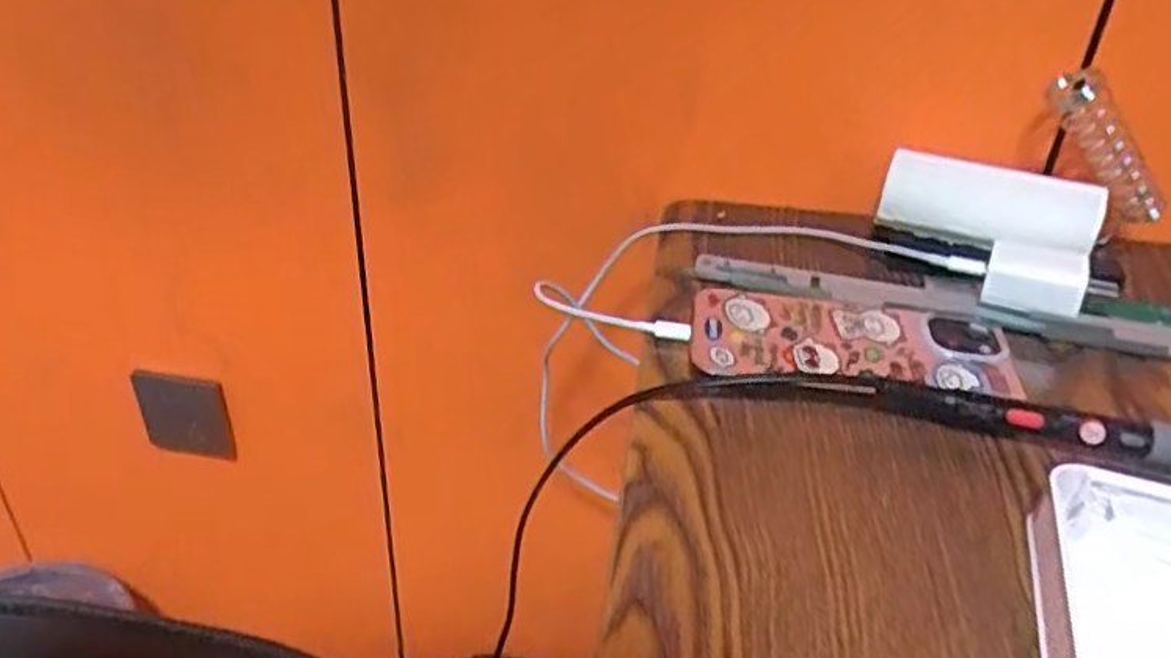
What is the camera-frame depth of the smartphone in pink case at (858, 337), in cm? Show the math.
Edge pixels: (690, 334), (1013, 358)
Real size across the view ≈ 15.4 cm
Apparent size = √((1013 - 690)² + (358 - 334)²) = 324 px
Focal length ≈ 880 px
Depth = focal length · real size / apparent size = 880 · 15.4 / 324 = 41.8 cm
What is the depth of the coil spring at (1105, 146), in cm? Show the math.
Edge pixels: (1066, 72), (1142, 223)
Real size across the view ≈ 8.6 cm
Apparent size = √((1142 - 1066)² + (223 - 72)²) = 169 px
Depth = focal length · real size / apparent size = 880 · 8.6 / 169 = 44.8 cm
